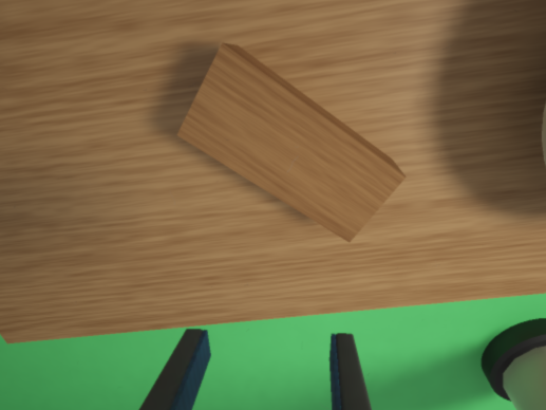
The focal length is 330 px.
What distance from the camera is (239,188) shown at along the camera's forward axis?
235 millimetres

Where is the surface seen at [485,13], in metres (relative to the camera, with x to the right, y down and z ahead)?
(0.117, -0.105, 0.176)

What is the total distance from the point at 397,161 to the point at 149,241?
0.192 metres

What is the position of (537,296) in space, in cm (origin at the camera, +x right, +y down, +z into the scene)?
(21.8, 7.5, 24.3)

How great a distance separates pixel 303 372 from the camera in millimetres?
304

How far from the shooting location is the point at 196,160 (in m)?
0.230

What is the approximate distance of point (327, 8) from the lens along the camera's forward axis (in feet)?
0.611

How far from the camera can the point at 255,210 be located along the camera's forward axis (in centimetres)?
24.0

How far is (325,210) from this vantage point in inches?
7.63

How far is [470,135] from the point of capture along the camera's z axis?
20.2 centimetres

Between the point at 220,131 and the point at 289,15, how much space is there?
0.076 m

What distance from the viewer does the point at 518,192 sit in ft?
0.696

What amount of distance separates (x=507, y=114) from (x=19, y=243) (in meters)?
0.360
